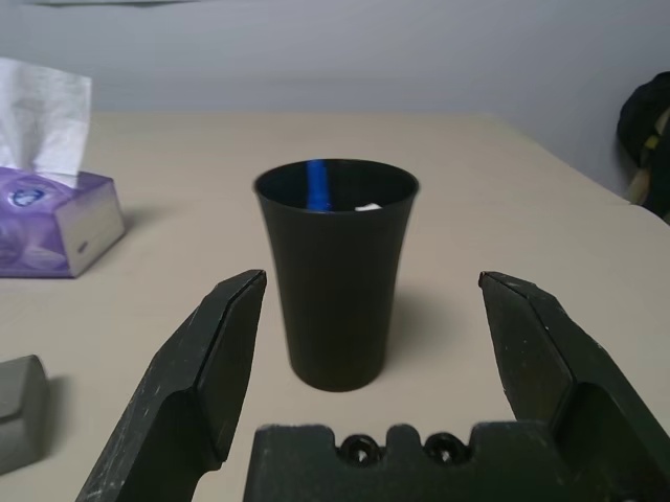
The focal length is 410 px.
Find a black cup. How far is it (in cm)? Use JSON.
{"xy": [337, 270], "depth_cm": 19.0}
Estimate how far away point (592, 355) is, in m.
0.082
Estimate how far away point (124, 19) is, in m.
1.317
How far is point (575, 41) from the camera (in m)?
1.273
